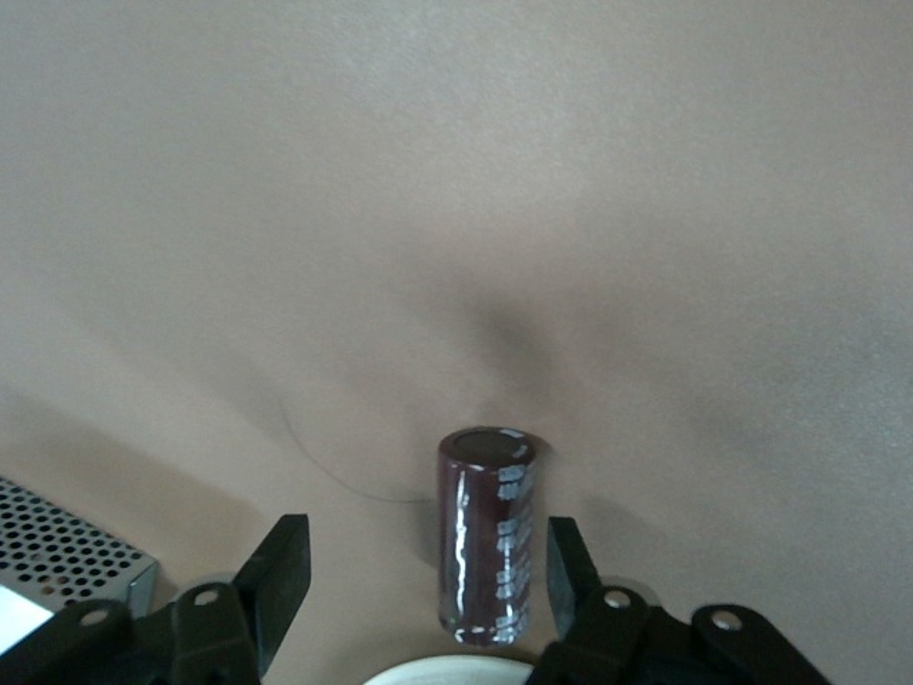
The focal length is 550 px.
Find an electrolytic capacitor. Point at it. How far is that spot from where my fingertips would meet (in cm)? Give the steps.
Where the fingertips would meet: pixel (426, 557), depth ≈ 16.4 cm
Electrolytic capacitor: pixel (487, 464), depth ≈ 15.7 cm
Forward = object depth - fingertip depth = 15.7 - 16.4 = -0.7 cm
Right of the fingertips ≈ 1.8 cm
Down from the fingertips ≈ -2.9 cm
Distance = sqrt(forward^2 + right^2 + down^2) = sqrt((-0.7)^2 + 1.8^2 + (-2.9)^2) = 3.5 cm
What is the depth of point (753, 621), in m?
0.102
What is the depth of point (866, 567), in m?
0.164
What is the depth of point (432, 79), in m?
0.159
